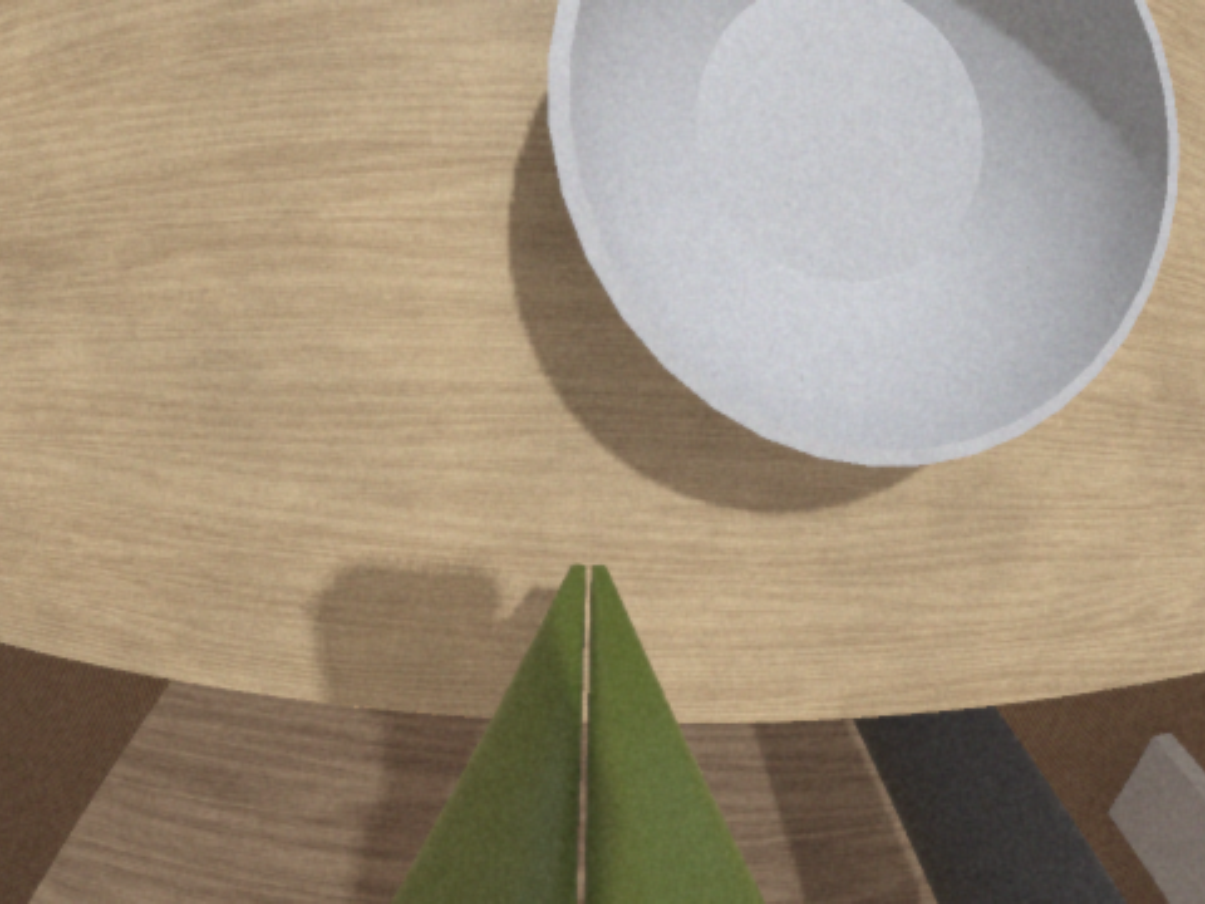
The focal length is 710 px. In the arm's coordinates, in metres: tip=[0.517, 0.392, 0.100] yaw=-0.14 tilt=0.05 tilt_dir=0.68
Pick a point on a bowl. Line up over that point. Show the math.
Bowl: at (869, 204)
Going straight down, the gripper lands at: (584, 504)
Error right in the image ~ 0.056 m
Error up in the image ~ 0.067 m
Image right, in the arm's axes = (cos(yaw), sin(yaw)) = (cos(-0.14), sin(-0.14)) = (0.990, -0.140)
Image up, in the arm's axes = (-sin(yaw), cos(yaw)) = (0.140, 0.990)
Move = error right * image right + error up * image up = 0.056 * (0.990, -0.140) + 0.067 * (0.140, 0.990) = (0.065, 0.058) m
Goal = tip + move = (0.517, 0.392) + (0.065, 0.058) = (0.582, 0.450) m
Distance to move = sqrt(0.065**2 + 0.058**2) = 0.087 m
Lined up before the move (within 0.02 m)? 0.087 >= 0.02, so no
